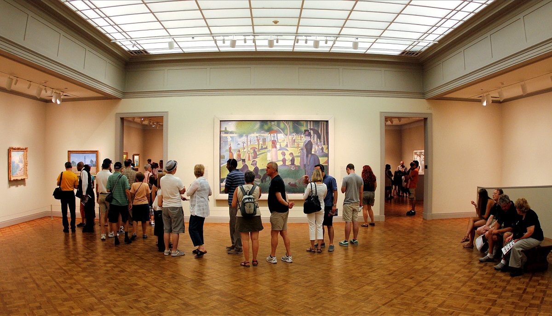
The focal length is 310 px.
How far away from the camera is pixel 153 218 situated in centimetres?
988

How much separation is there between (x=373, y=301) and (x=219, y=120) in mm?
7142

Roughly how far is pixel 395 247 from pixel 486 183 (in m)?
6.38

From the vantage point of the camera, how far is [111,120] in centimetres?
1024

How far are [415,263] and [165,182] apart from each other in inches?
190

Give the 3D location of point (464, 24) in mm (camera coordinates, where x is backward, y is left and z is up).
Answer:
(-7770, -4652, 3289)

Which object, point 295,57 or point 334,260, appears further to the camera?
point 295,57

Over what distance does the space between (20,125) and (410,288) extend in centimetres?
1145

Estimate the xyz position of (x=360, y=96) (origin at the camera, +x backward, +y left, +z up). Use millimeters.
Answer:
(-10094, -2708, 1970)

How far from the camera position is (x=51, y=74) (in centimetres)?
747

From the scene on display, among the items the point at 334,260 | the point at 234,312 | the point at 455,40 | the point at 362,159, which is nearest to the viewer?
the point at 234,312

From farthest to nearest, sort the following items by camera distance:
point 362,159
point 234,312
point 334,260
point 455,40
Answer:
point 362,159 > point 455,40 > point 334,260 > point 234,312

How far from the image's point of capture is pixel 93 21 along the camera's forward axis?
7645 mm

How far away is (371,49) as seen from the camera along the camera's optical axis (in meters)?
9.46

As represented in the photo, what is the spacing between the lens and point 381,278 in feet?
16.0

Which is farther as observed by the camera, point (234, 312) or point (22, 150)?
point (22, 150)

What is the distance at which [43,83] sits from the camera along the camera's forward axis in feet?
28.1

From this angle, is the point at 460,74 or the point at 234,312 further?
the point at 460,74

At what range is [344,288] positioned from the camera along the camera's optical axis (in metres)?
4.50

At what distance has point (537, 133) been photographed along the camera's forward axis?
32.4 ft

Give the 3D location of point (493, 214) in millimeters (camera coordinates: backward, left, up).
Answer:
(-6145, -4254, -1109)

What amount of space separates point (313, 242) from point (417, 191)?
39.8 feet

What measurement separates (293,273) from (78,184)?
21.3 feet
